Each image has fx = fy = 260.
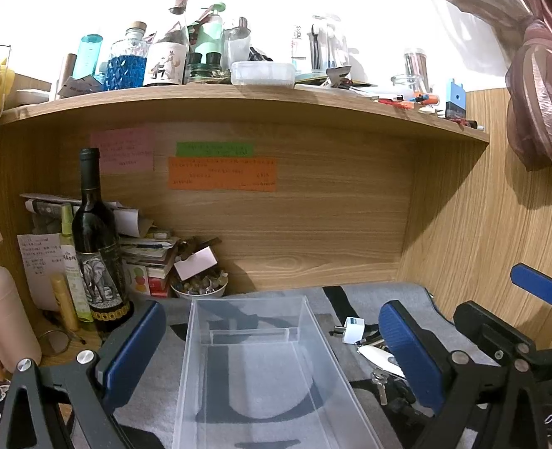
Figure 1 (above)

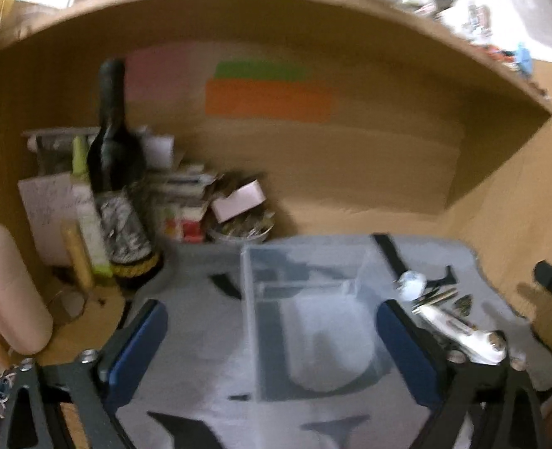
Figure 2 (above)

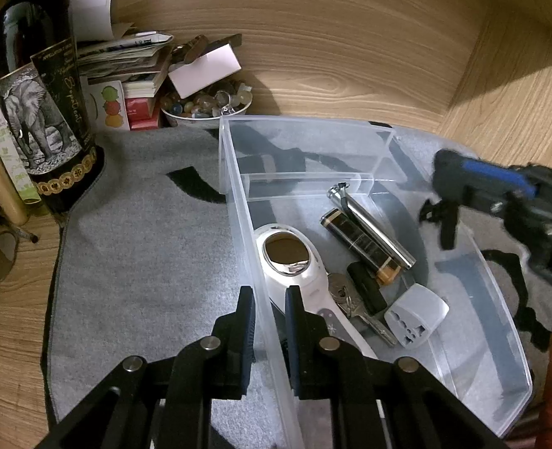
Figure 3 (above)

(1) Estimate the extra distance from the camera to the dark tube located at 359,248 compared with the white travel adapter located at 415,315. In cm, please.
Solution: 5.4
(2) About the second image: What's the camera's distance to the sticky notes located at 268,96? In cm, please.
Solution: 36.8
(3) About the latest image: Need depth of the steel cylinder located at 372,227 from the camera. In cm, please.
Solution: 21.1
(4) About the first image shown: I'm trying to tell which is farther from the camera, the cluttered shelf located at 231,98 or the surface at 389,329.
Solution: cluttered shelf located at 231,98
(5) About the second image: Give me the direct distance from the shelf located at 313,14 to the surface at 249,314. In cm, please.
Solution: 28.3
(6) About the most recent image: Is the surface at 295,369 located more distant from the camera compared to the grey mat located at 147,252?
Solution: nope
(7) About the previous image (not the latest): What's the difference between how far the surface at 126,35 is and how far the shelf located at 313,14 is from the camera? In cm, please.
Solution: 4.6
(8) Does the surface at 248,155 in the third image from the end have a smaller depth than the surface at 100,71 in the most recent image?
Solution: nope
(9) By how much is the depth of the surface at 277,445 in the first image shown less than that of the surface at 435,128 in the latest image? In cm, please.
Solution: 24.8
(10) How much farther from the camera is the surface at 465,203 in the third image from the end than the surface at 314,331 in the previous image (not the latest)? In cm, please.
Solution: 9.0
